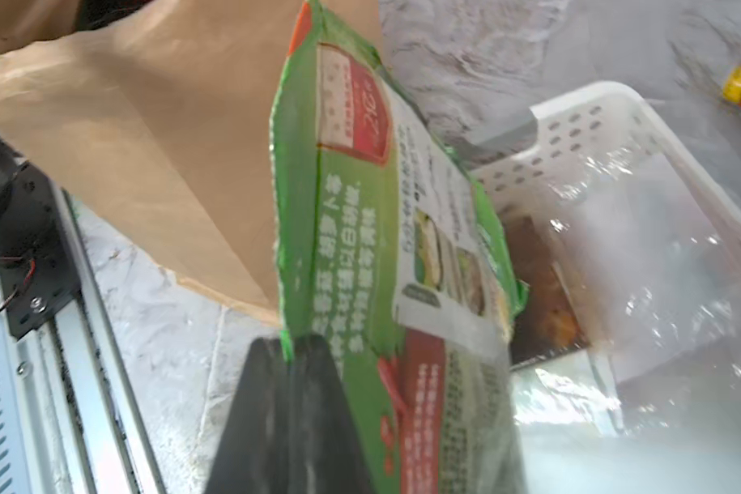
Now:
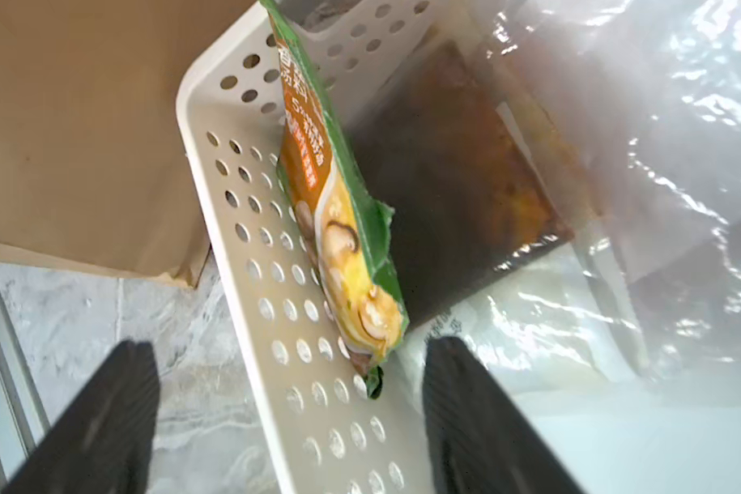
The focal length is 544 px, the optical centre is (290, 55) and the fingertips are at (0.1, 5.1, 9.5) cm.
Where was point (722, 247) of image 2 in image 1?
[668, 369]
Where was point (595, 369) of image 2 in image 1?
[594, 425]
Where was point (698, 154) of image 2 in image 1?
[664, 317]
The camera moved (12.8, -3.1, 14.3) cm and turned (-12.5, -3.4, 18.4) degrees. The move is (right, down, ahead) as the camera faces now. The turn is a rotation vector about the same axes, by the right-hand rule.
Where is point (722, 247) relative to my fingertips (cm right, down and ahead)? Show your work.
In image 1: (668, 369)
Lens distortion: small, but non-square pixels can throw off triangulation
Depth by eye ≈ 14.9 cm
Right of the camera ≈ 11.9 cm
Down from the camera ≈ 4.9 cm
From the fingertips = (right, down, depth) - fingertips = (11.9, 4.9, 14.9) - (0.1, 5.1, 9.5) = (11.8, -0.2, 5.4) cm
Would closing now pinch that exact spot? no
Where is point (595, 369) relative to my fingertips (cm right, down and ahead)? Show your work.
In image 1: (594, 425)
Lens distortion: small, but non-square pixels can throw off triangulation
Depth by eye ≈ 16.7 cm
Right of the camera ≈ 9.4 cm
Down from the camera ≈ 9.0 cm
From the fingertips = (right, down, depth) - fingertips = (9.4, 9.0, 16.7) - (0.1, 5.1, 9.5) = (9.3, 3.9, 7.2) cm
Would closing now pinch that exact spot? no
